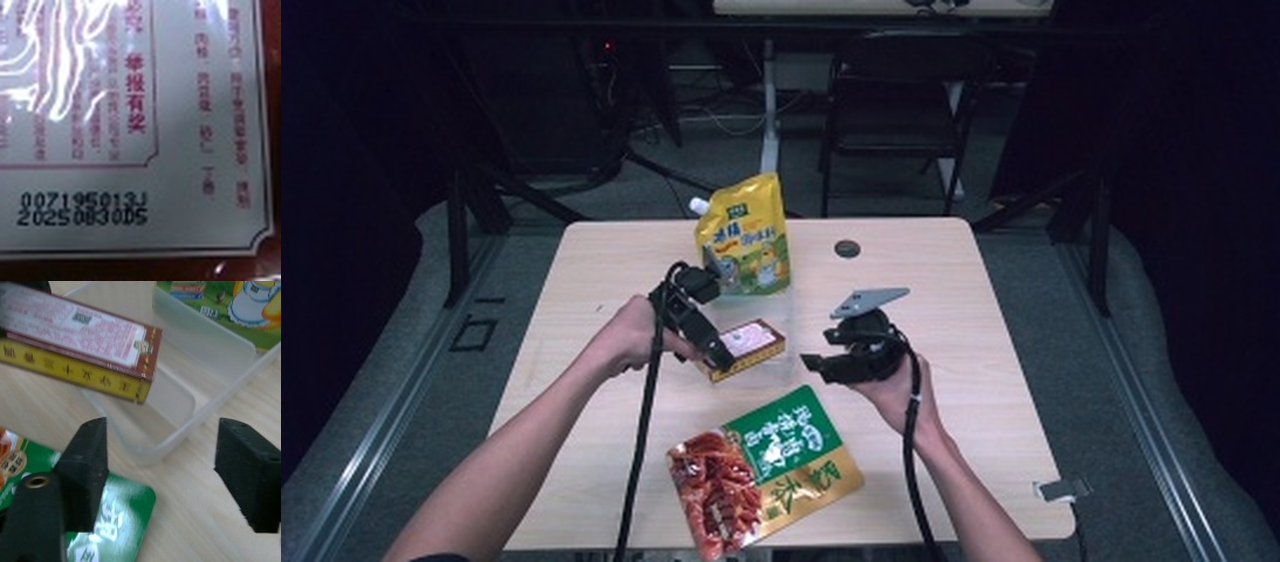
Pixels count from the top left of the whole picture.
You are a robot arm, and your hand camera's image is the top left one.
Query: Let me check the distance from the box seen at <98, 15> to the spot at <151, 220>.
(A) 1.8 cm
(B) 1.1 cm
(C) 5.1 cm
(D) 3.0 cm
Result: (D)
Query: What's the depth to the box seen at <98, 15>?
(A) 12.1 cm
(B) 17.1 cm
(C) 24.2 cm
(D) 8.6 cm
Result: (D)
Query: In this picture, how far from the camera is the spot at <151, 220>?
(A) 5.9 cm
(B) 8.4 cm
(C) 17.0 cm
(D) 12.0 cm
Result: (B)
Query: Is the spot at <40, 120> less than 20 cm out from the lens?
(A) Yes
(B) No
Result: (A)
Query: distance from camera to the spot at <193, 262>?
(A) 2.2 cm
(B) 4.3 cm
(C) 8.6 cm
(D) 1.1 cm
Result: (C)
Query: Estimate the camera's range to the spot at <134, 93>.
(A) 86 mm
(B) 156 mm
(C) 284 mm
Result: (A)
